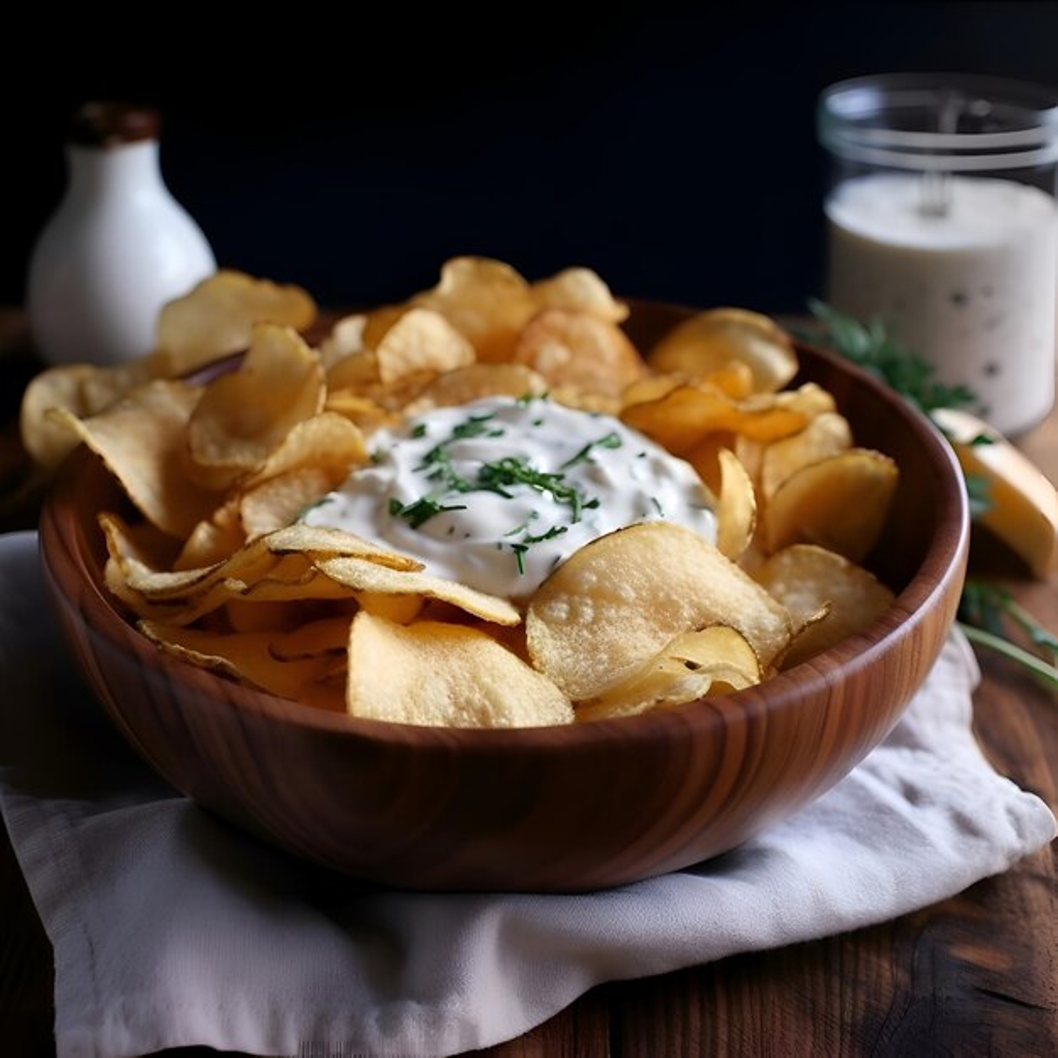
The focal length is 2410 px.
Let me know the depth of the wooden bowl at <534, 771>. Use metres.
0.586 metres

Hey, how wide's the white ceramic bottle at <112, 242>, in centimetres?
7.1 centimetres

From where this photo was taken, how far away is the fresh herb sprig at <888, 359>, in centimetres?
86.4 centimetres

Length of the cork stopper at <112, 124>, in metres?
0.036 metres

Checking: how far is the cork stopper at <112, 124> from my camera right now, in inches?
37.6 inches

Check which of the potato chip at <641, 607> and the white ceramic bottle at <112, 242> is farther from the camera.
the white ceramic bottle

